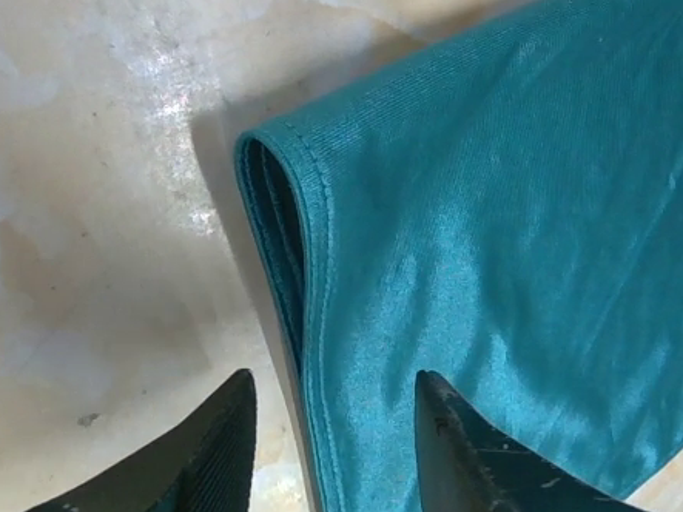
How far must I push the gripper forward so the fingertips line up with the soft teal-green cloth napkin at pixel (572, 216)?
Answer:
Approximately 8.3 centimetres.
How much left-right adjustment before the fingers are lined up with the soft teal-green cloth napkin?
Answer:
7.8 centimetres right.
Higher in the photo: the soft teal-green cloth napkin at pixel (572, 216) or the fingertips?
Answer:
The soft teal-green cloth napkin at pixel (572, 216).
